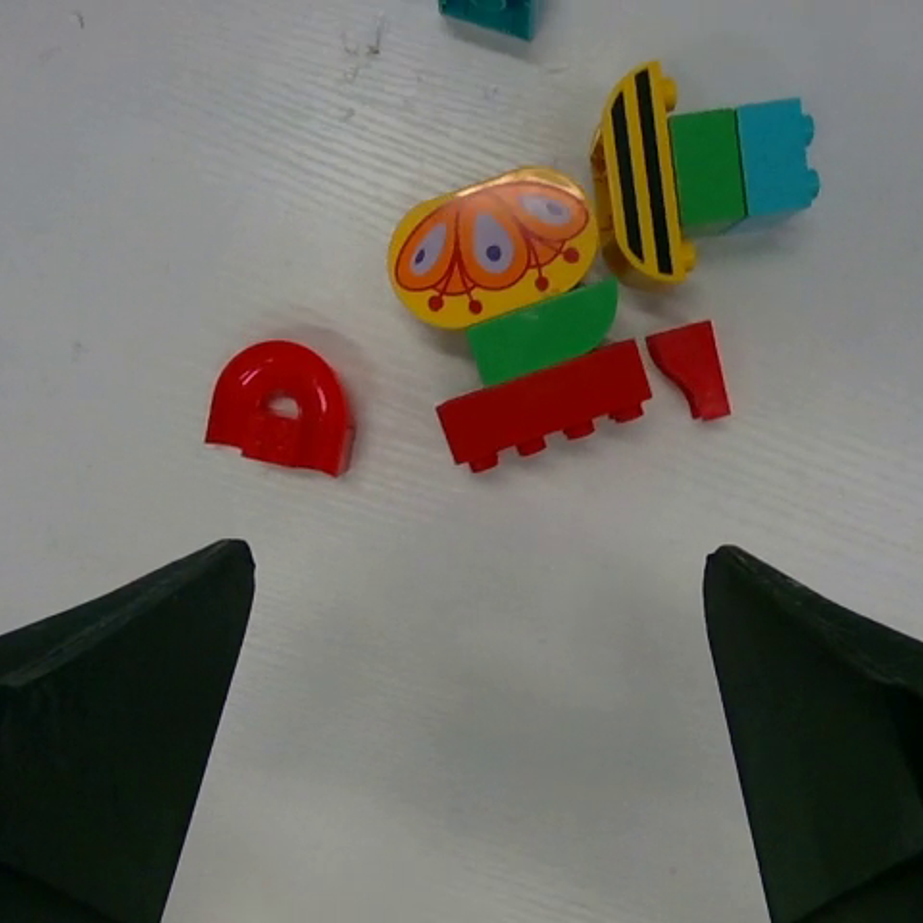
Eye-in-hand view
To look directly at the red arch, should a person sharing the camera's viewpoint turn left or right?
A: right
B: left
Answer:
B
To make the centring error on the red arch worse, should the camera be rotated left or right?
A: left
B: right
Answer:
B
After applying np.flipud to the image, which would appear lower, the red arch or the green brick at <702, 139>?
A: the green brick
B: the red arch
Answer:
A
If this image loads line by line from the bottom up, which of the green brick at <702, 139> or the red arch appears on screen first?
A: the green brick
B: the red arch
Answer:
B
